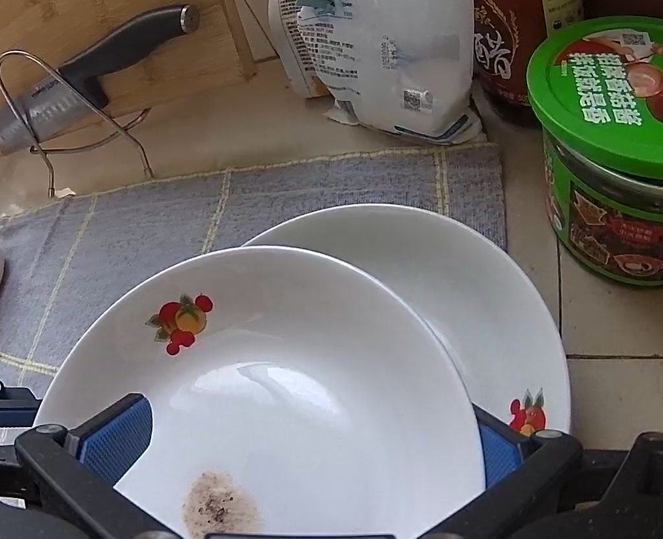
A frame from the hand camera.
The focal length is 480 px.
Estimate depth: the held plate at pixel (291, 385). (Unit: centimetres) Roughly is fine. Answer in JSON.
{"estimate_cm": 16}
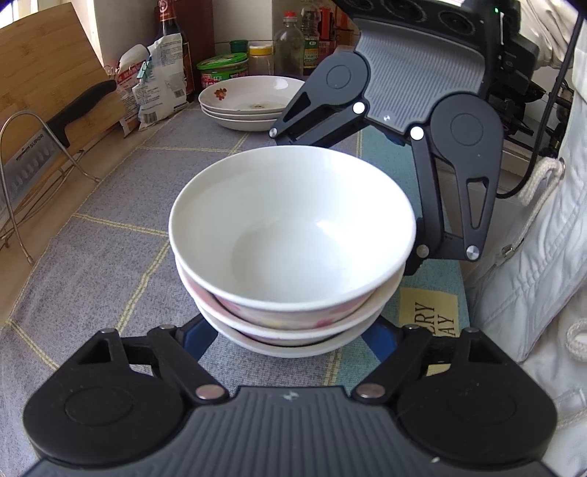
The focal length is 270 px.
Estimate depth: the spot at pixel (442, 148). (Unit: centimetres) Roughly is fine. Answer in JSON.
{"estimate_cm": 12}
